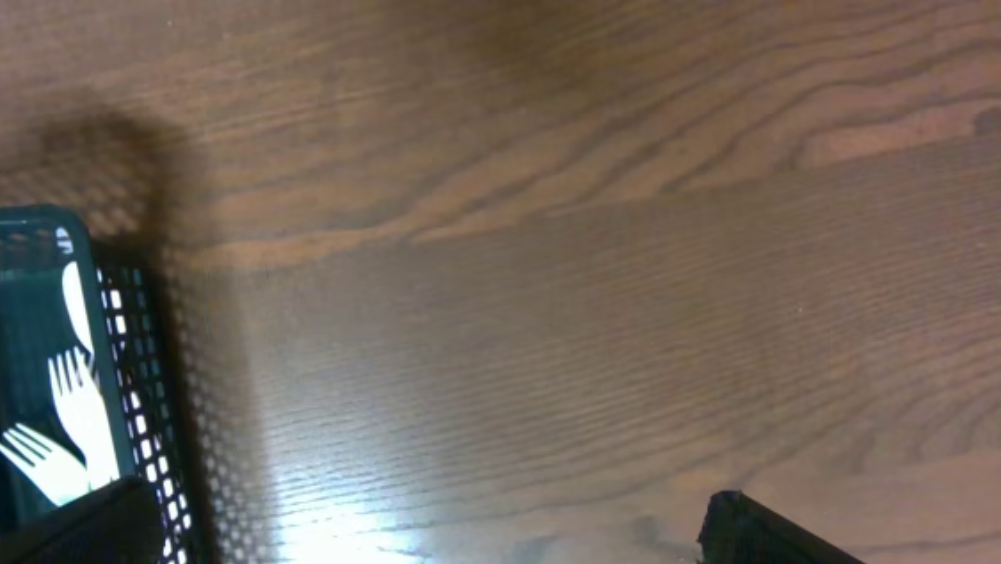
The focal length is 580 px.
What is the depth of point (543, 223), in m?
0.324
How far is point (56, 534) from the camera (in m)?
0.074
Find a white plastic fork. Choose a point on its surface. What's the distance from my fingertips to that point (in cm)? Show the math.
Where the fingertips would meet: at (425, 530), depth: about 9.5 cm
White plastic fork: at (38, 456), depth: about 31.4 cm
Forward = object depth - fingertip depth = 31.4 - 9.5 = 21.9 cm
Right of the fingertips: about -21.3 cm
Down from the fingertips: about 4.1 cm
Straight-line distance = sqrt(forward^2 + right^2 + down^2) = sqrt(21.9^2 + (-21.3)^2 + 4.1^2) = 30.8 cm
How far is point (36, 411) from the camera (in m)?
0.322
